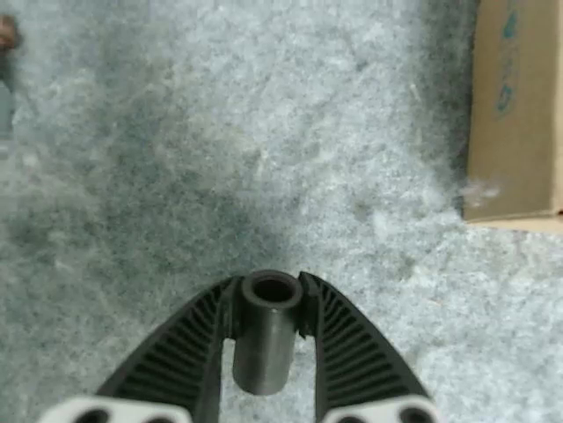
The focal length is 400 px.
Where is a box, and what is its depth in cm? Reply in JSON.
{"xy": [515, 166], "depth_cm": 11.4}
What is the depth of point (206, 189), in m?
0.145
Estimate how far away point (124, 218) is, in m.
0.144
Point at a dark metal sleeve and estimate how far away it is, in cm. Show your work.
Pixel: (265, 352)
Opposite edges: (257, 394), (273, 271)
Span in the image = √((273 - 257)² + (394 - 271)²) = 124 px
Physical span ≈ 3.8 cm
Depth = focal length × physical span / span in the image = 400 × 3.8 / 124 = 12.3 cm
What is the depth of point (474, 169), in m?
0.140
